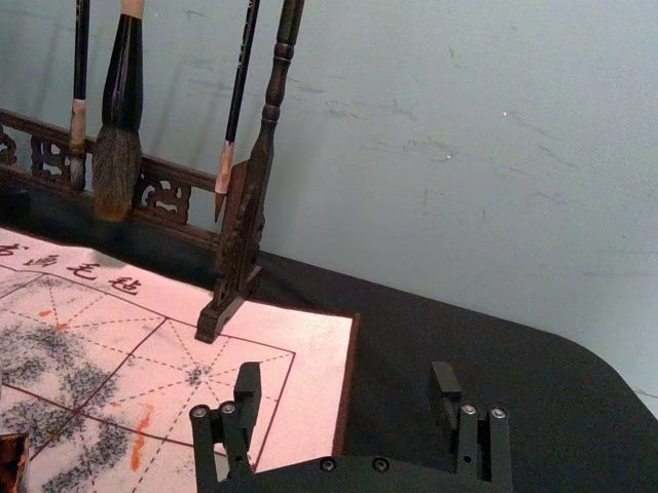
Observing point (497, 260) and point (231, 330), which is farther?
point (497, 260)

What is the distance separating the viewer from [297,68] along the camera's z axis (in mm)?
392

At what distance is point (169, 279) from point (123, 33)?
19.0cm

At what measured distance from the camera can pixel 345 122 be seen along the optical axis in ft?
1.319

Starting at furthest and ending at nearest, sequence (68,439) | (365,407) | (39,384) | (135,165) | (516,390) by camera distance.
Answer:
(516,390), (135,165), (365,407), (39,384), (68,439)

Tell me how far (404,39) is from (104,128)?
268 mm

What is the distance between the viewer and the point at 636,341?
17.22 inches

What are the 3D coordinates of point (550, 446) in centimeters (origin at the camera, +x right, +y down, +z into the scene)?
(15.7, 14.0, 28.1)

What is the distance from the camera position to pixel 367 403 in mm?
274

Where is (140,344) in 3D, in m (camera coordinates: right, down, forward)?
(-0.125, 0.066, 0.271)

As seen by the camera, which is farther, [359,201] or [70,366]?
[359,201]

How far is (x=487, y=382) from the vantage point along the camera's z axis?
32.9 cm

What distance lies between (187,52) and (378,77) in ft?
0.626

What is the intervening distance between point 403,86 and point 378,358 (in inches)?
9.93

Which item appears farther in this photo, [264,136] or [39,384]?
[264,136]

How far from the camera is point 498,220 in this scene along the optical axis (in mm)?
413

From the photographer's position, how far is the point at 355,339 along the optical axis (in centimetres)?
32.2

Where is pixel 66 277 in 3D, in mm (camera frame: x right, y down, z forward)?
(-202, 24, 312)

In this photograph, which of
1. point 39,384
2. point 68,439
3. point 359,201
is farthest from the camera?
point 359,201

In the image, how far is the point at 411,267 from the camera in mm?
440

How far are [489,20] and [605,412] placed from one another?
0.352 meters

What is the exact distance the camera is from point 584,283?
42.4 centimetres

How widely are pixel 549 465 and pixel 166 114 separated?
451mm
